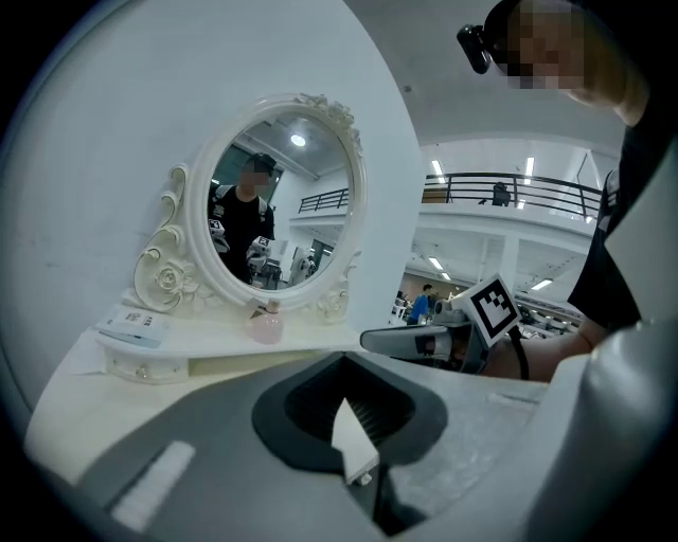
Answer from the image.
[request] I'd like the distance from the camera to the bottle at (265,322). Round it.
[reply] 35 centimeters
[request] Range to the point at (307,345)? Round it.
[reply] 41 centimeters
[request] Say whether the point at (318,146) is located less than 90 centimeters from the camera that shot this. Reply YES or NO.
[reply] YES
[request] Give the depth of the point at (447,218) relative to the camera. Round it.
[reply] 260 centimeters
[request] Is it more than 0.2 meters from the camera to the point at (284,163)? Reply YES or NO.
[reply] YES
